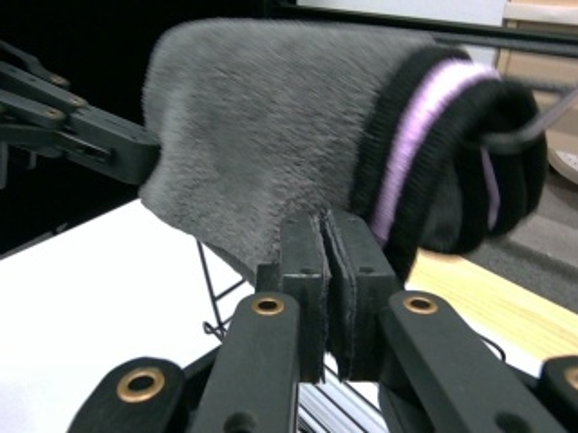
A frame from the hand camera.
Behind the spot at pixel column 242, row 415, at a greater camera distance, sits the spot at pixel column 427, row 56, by 8.7 centimetres.
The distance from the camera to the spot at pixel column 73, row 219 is 149.6 centimetres.
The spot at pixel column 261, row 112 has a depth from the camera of 15.5 centimetres.
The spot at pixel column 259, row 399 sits 4.8 centimetres from the camera.
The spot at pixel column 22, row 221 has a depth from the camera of 138.1 centimetres.
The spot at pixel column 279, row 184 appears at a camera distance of 15.4 centimetres.
